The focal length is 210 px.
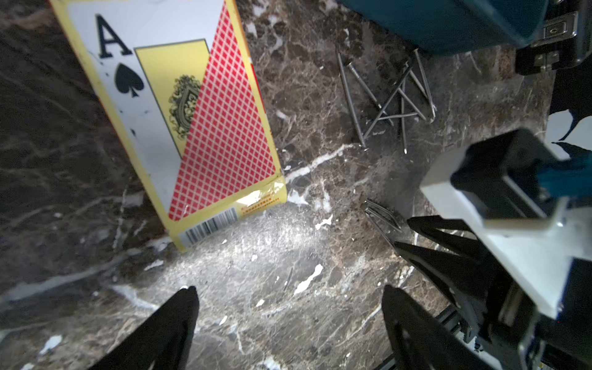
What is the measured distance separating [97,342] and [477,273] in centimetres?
22.6

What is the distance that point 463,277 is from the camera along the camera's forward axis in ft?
0.467

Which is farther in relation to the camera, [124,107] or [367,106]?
[367,106]

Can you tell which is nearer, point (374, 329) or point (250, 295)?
point (250, 295)

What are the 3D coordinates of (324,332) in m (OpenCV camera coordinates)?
(0.030, 0.128, 0.187)

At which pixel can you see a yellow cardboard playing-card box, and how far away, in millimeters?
(192,112), 95 millimeters

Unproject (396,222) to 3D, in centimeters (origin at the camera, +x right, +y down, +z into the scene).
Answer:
(11.0, 4.2, 21.7)

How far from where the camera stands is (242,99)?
0.105 m

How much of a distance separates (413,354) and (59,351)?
0.157 m

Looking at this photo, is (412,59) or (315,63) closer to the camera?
(315,63)

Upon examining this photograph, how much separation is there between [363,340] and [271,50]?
0.266 metres

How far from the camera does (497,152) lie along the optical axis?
0.098m

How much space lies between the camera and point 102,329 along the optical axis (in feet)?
0.343

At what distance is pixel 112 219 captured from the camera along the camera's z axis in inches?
3.97

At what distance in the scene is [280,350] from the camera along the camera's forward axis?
16.4cm

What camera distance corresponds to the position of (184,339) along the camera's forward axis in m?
0.085

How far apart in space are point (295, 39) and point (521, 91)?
17.49 inches

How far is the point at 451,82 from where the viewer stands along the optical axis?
0.237 meters
